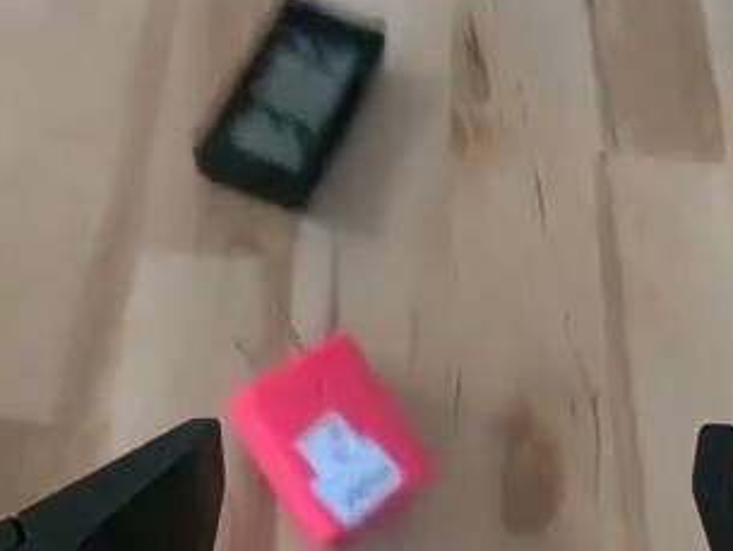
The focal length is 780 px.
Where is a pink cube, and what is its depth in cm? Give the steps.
Pixel: (332, 439)
Opposite edges: (284, 366), (378, 514)
Span in pixels = √((378 - 284)² + (514 - 366)²) = 175 px
True span ≈ 3.9 cm
Depth = focal length · true span / span in pixels = 780 · 3.9 / 175 = 17.4 cm
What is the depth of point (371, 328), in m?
0.214
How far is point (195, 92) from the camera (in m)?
0.235
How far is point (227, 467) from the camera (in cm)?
19.7
